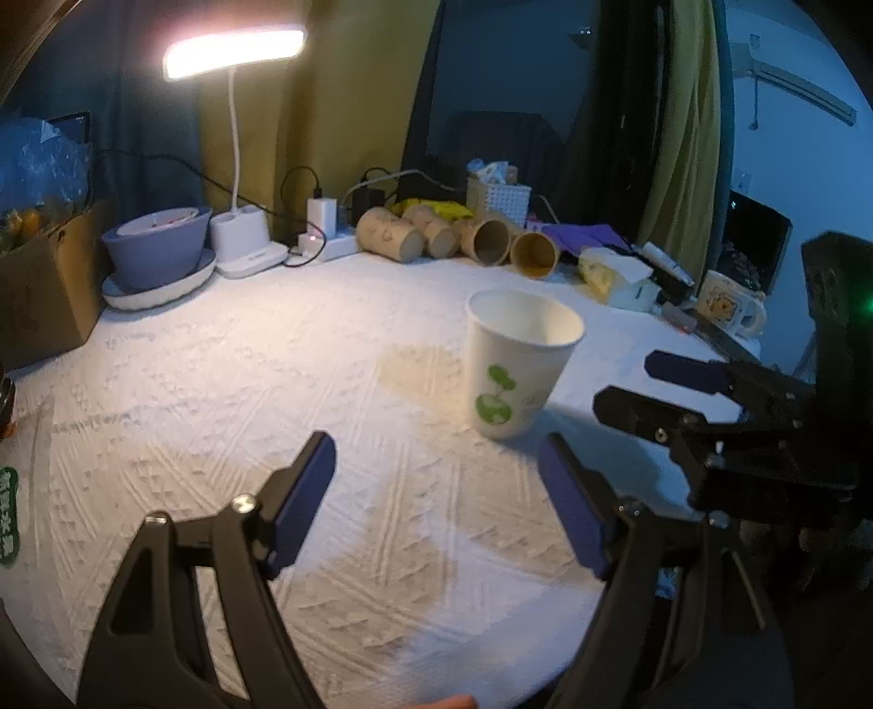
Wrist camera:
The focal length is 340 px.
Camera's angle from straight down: 56 degrees
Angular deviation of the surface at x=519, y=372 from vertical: 7 degrees
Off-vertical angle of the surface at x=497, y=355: 8 degrees
